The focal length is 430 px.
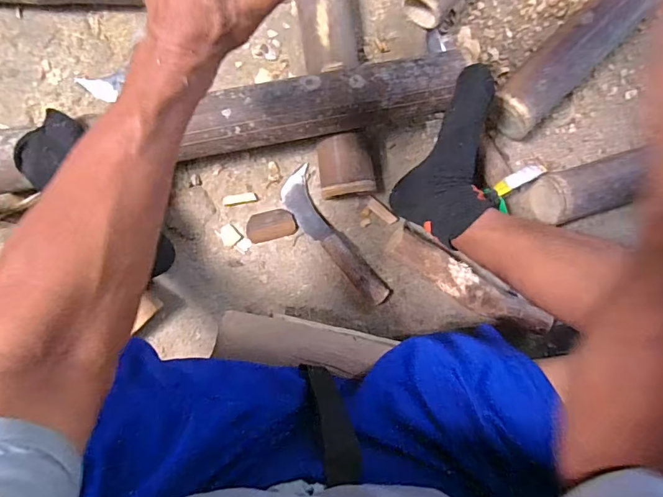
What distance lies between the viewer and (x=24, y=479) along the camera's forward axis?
18.7 cm

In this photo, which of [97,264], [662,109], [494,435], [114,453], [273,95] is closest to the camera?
[662,109]

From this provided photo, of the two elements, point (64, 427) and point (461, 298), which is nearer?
point (64, 427)

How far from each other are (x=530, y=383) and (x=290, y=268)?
14.87 inches

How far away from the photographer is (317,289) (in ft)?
2.240

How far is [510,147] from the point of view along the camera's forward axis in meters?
0.710

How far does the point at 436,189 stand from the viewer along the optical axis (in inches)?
23.21

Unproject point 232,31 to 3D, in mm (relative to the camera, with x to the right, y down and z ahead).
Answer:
(-68, -150, 300)

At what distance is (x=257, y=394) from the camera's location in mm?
437

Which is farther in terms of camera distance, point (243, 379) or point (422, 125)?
point (422, 125)

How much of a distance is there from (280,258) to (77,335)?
16.69 inches

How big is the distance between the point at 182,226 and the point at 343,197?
0.815 feet

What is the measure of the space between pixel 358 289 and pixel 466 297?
0.166 metres

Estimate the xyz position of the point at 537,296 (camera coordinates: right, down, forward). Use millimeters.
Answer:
(236, 54, 495)

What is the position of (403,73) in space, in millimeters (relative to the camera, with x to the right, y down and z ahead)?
(93, -227, 562)

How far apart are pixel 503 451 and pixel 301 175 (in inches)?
17.89

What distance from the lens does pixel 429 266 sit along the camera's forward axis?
64.6 cm

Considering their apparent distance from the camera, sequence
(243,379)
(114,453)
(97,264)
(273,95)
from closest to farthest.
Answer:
(97,264) → (114,453) → (243,379) → (273,95)

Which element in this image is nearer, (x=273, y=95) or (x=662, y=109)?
(x=662, y=109)

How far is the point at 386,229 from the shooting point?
69.2 cm

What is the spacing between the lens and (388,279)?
701 mm

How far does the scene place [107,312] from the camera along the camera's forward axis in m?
0.271

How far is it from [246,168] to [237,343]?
0.274 meters
